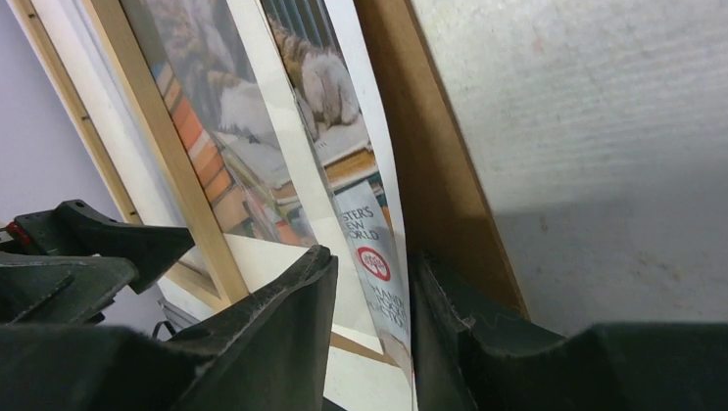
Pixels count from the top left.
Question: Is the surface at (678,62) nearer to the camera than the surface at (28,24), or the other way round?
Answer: The surface at (678,62)

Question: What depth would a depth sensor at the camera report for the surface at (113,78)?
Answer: 36.4cm

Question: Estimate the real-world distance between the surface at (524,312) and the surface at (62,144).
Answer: 76.6cm

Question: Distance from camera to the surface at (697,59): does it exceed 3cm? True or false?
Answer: True

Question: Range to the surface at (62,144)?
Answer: 67.3cm

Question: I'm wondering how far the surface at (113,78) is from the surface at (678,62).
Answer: 40.5cm

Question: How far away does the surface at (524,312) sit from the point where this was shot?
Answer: 12.4cm

